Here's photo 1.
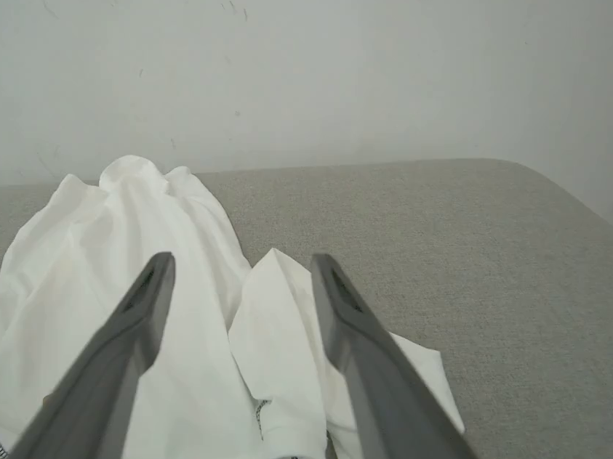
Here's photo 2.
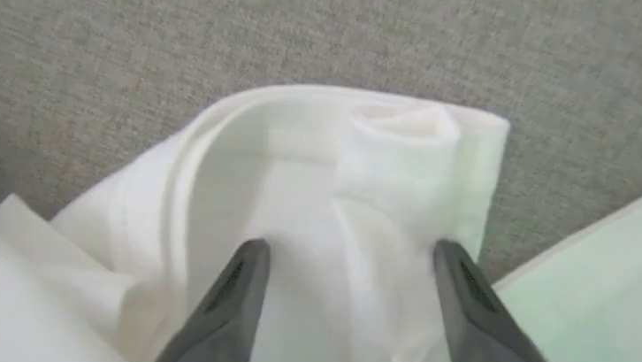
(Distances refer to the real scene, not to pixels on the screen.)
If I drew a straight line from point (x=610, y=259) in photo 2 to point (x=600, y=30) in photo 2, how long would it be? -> about 6.1 cm
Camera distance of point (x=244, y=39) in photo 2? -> about 11.7 cm
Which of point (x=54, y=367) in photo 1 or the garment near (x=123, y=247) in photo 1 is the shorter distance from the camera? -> point (x=54, y=367) in photo 1
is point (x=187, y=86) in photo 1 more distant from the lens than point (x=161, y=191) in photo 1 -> yes
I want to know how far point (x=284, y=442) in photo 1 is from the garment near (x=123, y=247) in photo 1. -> about 24.1 cm
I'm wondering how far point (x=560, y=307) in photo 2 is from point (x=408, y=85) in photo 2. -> about 6.8 cm
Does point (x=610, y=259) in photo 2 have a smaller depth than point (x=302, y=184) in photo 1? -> yes
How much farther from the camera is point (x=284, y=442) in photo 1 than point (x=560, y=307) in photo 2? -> 9.8 cm
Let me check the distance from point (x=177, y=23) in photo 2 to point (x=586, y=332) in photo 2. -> about 13.0 cm
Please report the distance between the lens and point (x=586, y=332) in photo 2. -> about 10.1 cm
